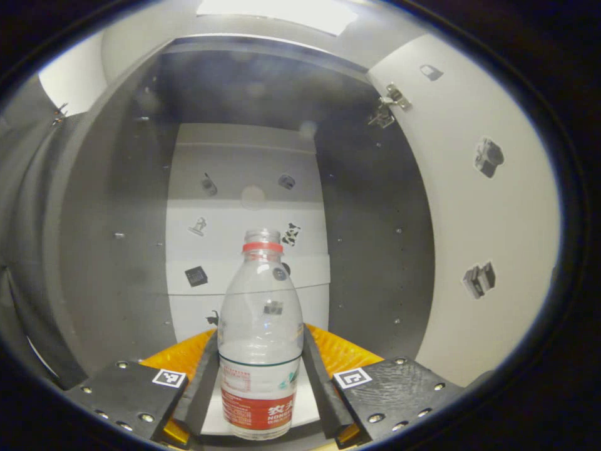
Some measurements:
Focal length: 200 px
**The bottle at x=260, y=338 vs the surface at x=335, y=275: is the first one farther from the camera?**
no

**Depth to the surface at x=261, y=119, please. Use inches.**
18.4

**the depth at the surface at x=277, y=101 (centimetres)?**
38.7

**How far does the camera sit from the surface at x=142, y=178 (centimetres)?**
21.9

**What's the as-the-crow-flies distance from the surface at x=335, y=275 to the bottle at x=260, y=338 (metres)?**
0.390

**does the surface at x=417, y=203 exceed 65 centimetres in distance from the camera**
no

